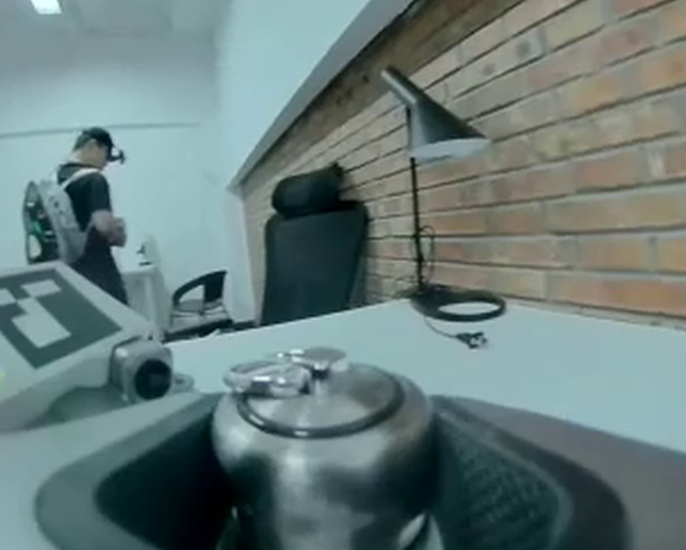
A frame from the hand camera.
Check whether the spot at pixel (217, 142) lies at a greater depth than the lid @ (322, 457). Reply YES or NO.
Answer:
YES
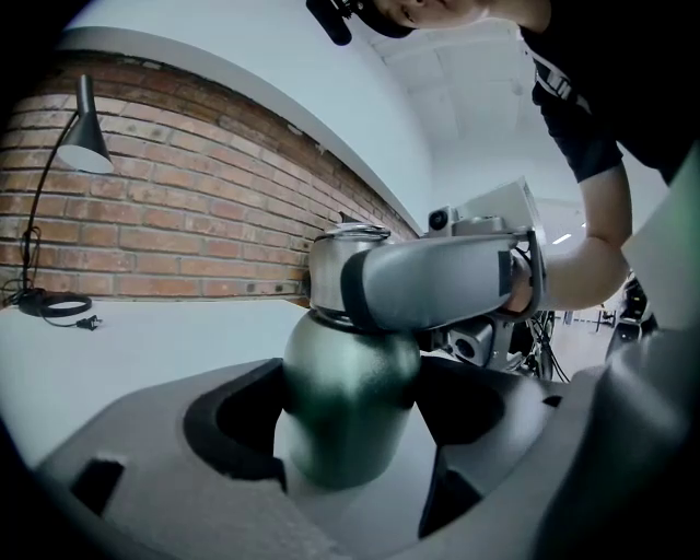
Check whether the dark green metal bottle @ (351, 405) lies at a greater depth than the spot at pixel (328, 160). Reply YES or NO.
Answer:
NO
